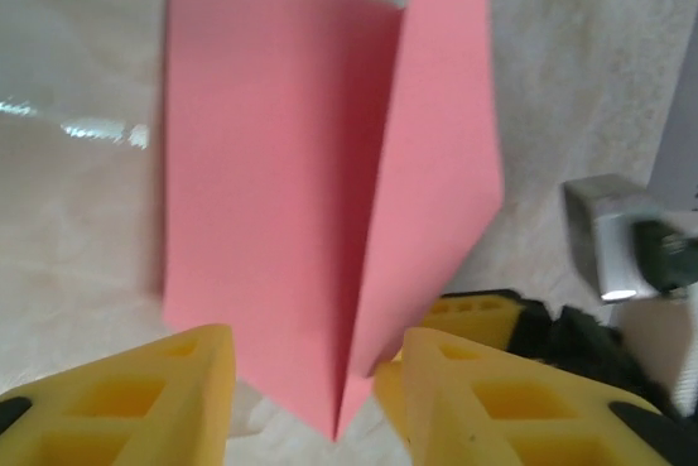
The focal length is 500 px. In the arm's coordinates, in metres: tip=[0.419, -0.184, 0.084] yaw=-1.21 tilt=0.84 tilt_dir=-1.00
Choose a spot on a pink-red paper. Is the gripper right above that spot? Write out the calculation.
Pink-red paper: at (336, 179)
Spot straight below the gripper: (141, 242)
Gap right in the picture ≈ 0.077 m
Gap up in the picture ≈ 0.000 m
Picture right, in the arm's axes = (cos(yaw), sin(yaw)) = (cos(-1.21), sin(-1.21)) = (0.353, -0.936)
Picture up, in the arm's axes = (-sin(yaw), cos(yaw)) = (0.936, 0.353)
Move = gap right × picture right + gap up × picture up = 0.077 × (0.353, -0.936) + 0.000 × (0.936, 0.353) = (0.027, -0.072) m
New position = tip + move = (0.419, -0.184) + (0.027, -0.072) = (0.446, -0.256) m
Length of the move = √(0.027² + (-0.072)²) = 0.077 m
Lined up (within 0.02 m)? 0.077 ≥ 0.02, so no
